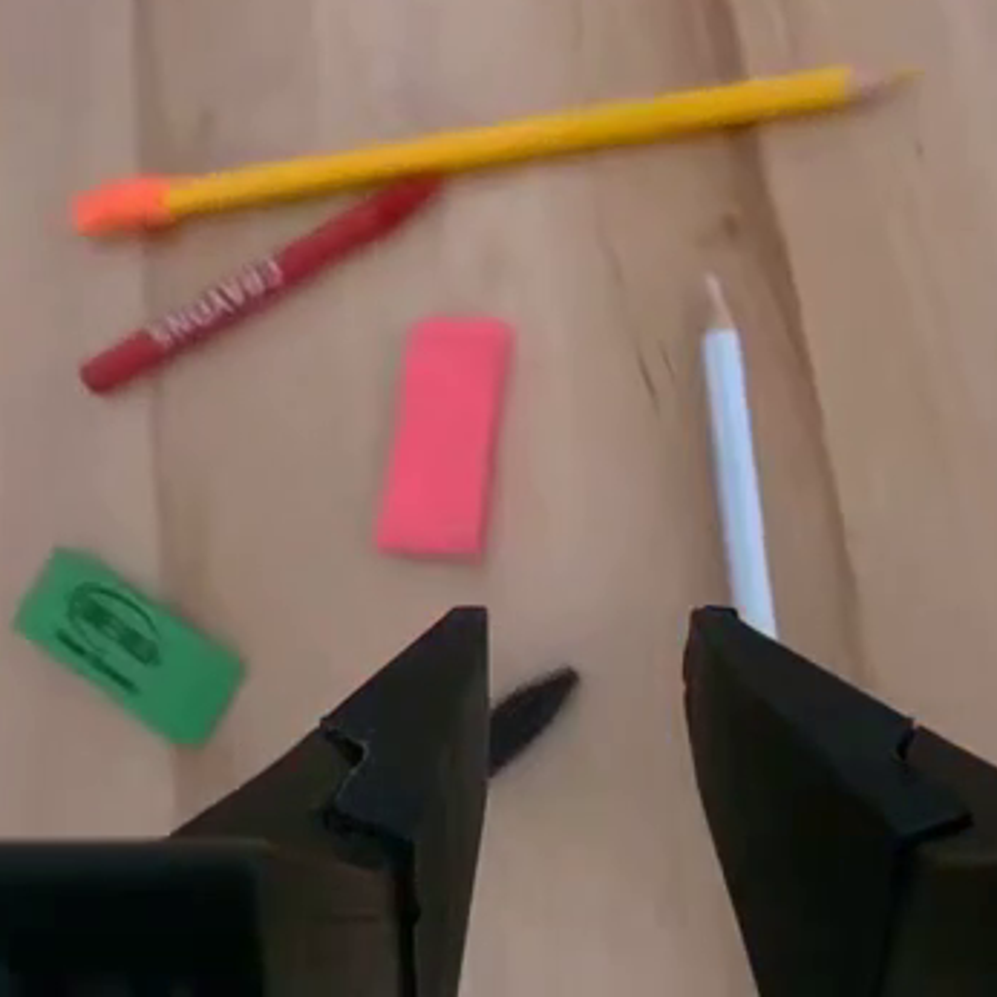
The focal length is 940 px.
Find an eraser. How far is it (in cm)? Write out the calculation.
Location: (436, 502)
Edge pixels: (427, 554), (461, 317)
Span in pixels = √((461 - 427)² + (554 - 317)²) = 239 px
Actual span ≈ 4.9 cm
Depth = focal length × actual span / span in pixels = 940 × 4.9 / 239 = 19.3 cm
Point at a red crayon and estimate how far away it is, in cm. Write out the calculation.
Location: (373, 220)
Edge pixels: (88, 384), (440, 181)
Span in pixels = √((440 - 88)² + (384 - 181)²) = 406 px
Actual span ≈ 8.9 cm
Depth = focal length × actual span / span in pixels = 940 × 8.9 / 406 = 20.6 cm
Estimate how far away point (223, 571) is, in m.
0.20
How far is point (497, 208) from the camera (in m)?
0.20
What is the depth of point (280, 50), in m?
0.22
